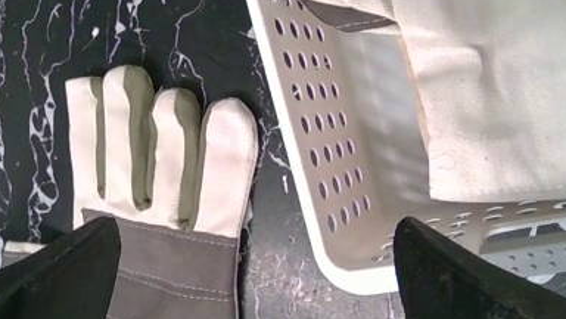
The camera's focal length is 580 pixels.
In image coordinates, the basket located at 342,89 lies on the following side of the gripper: right.
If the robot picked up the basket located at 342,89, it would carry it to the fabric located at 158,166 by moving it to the left in the frame.
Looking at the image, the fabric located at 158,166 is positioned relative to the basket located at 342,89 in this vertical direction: down.
